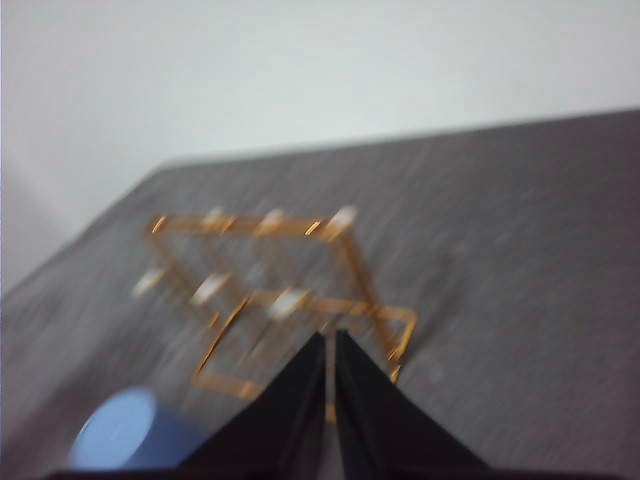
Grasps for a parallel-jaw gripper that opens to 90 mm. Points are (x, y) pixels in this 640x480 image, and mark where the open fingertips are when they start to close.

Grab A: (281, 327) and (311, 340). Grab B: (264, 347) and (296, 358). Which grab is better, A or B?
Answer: A

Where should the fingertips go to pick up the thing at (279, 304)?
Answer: [[286, 318], [318, 335]]

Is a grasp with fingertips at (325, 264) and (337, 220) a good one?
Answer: No

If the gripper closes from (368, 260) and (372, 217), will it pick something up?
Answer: No

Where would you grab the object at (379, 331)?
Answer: [[225, 260], [246, 236]]

